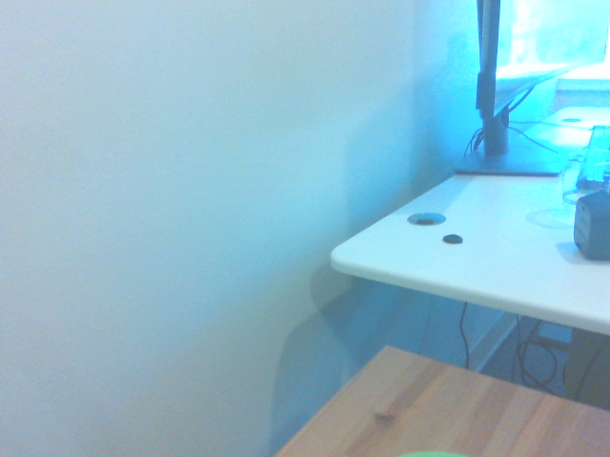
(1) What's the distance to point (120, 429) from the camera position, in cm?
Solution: 74.4 cm
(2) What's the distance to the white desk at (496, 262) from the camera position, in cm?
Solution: 83.5 cm
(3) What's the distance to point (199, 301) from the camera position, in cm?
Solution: 82.5 cm
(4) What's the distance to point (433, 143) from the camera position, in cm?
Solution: 135.5 cm
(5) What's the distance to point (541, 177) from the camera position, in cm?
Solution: 120.3 cm
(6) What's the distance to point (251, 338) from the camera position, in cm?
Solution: 93.2 cm
